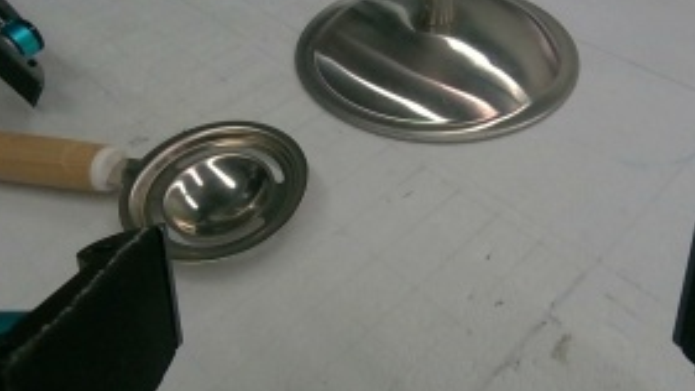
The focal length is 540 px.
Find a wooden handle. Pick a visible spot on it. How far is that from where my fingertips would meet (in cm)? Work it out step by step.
Where the fingertips would meet: at (410, 253), depth ≈ 11.2 cm
Wooden handle: at (30, 159), depth ≈ 21.7 cm
Ahead = object depth - fingertip depth = 21.7 - 11.2 = 10.5 cm
Right of the fingertips ≈ -14.6 cm
Down from the fingertips ≈ -3.2 cm
Total distance = √(ahead² + right² + down²) = √(10.5² + (-14.6)² + (-3.2)²) = 18.3 cm
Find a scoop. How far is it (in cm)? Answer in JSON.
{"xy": [213, 186], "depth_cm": 22.1}
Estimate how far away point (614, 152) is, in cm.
23.4
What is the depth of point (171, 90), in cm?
27.3
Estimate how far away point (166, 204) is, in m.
0.214
